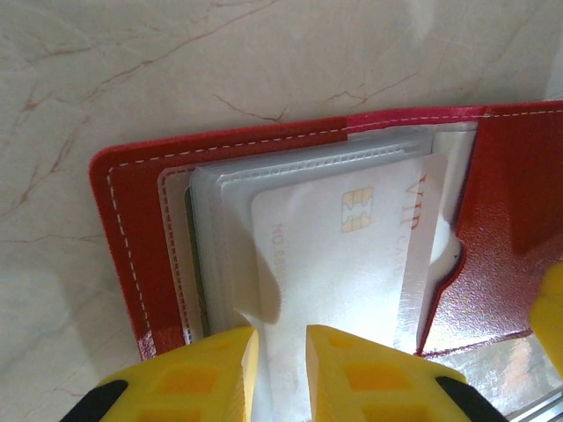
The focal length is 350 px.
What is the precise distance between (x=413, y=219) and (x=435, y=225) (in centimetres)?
1.1

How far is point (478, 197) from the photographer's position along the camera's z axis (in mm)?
110

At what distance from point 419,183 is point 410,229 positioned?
0.014 m

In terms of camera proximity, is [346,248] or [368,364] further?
[346,248]

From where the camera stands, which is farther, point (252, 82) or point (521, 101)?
point (521, 101)

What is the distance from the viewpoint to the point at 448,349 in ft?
0.464

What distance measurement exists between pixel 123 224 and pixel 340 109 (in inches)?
2.32

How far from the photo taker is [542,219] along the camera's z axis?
0.411ft

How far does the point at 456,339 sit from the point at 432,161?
3.46 inches

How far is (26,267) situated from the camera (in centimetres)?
7.4

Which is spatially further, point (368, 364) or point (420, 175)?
point (420, 175)

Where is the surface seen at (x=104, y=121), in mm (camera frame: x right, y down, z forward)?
(-34, -18, 69)

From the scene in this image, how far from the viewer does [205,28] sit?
0.068 meters

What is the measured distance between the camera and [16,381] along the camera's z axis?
0.277 feet

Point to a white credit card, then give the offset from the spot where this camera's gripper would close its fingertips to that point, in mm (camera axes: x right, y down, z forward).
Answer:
(352,255), offset (20, -23, 0)

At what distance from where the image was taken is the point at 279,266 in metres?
0.086

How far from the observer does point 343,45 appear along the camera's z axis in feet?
0.265

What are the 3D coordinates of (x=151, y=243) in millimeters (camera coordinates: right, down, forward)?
(-29, 7, 81)
